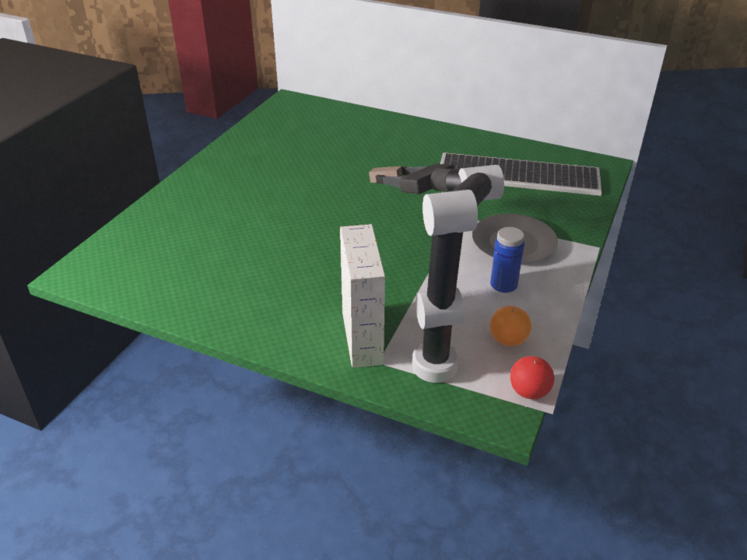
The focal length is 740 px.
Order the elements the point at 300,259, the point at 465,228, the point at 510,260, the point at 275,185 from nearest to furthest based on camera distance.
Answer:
the point at 465,228 → the point at 510,260 → the point at 300,259 → the point at 275,185

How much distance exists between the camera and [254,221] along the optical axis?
1.862 m

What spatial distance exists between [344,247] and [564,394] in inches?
50.60

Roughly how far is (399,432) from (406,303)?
78.3 cm

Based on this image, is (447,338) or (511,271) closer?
(447,338)

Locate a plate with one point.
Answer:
(532, 229)

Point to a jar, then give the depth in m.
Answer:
(507, 260), 1.582 m

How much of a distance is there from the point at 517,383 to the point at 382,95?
49.32 inches

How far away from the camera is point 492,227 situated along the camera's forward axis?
6.001 ft

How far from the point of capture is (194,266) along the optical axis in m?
1.716

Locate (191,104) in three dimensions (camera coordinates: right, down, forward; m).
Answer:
(-0.965, -0.928, 3.929)

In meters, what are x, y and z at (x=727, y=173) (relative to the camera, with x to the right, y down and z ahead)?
(1.670, -0.501, 3.500)

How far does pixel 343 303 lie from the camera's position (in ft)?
5.061

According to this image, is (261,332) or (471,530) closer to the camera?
(261,332)

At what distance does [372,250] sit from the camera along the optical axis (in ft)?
4.563

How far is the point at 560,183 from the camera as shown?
1.979 metres

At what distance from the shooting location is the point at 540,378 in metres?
1.353

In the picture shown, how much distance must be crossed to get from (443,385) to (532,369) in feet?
0.573

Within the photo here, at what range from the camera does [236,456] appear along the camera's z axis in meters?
2.204
